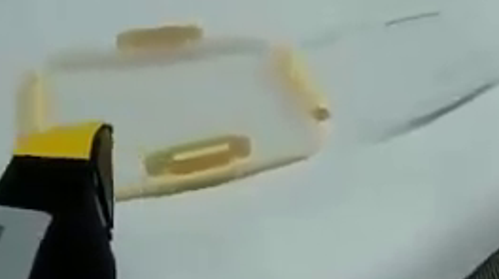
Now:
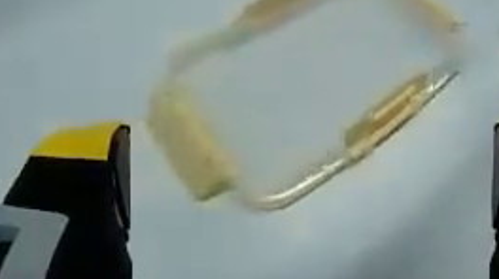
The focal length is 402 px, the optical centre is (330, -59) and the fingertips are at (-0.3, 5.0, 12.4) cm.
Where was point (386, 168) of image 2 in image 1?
[191, 215]
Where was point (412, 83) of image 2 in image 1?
[229, 142]
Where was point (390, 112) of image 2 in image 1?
[197, 160]
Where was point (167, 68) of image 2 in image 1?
[44, 66]
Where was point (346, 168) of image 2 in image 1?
[149, 197]
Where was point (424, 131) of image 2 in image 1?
[239, 194]
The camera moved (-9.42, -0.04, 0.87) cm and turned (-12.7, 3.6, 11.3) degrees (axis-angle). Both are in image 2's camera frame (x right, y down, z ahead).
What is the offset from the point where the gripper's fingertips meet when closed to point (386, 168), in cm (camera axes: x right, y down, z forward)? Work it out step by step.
Match in image 1: (191, 215)
Lens distortion: too large to triangulate
Depth ≈ 18.8 cm
Right of the camera ≈ 3.0 cm
Down from the camera ≈ 12.1 cm
Offset = (right, down, depth) - fingertips = (3.0, 12.1, 18.8) - (-0.3, 5.0, 12.4) = (3.3, 7.1, 6.4) cm
Would closing now pinch that exact spot? no
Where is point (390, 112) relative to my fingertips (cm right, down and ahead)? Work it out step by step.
Match in image 1: (197, 160)
Lens distortion: too large to triangulate
Depth ≈ 18.8 cm
Right of the camera ≈ 3.0 cm
Down from the camera ≈ 8.6 cm
Offset = (right, down, depth) - fingertips = (3.0, 8.6, 18.8) - (-0.3, 5.0, 12.4) = (3.3, 3.6, 6.4) cm
Would closing now pinch that exact spot? no
